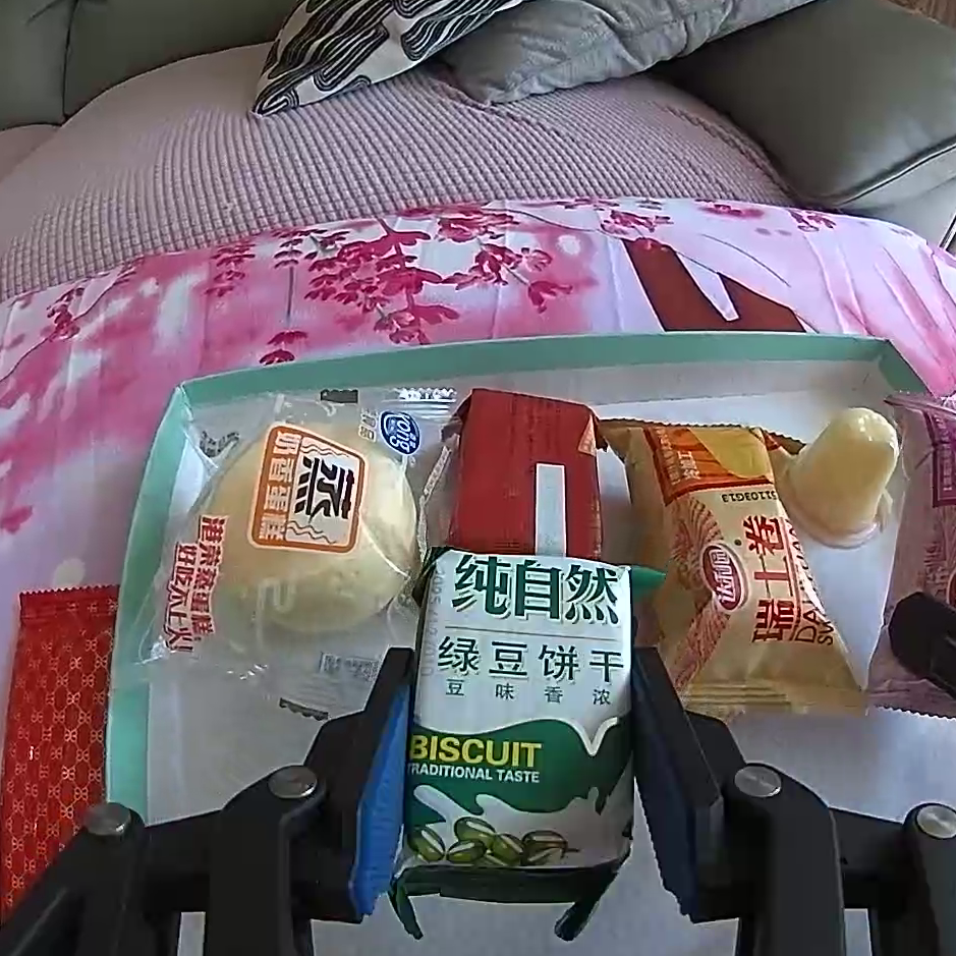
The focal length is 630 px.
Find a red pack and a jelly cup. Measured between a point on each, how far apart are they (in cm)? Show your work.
Red pack: at (525, 484), depth ≈ 17.7 cm
Jelly cup: at (846, 468), depth ≈ 19.3 cm
Gap in the image plane ≈ 11.0 cm
Depth gap = 19.3 - 17.7 = 1.6 cm
Distance = sqrt(gap in the image plane^2 + depth gap^2) = sqrt(11.0^2 + 1.6^2) = 11.1 cm
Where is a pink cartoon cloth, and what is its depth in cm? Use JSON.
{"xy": [42, 417], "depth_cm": 21.3}
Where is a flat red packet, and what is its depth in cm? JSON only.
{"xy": [57, 723], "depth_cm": 13.6}
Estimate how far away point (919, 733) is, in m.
0.161
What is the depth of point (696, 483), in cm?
16.4
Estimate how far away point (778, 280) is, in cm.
30.1
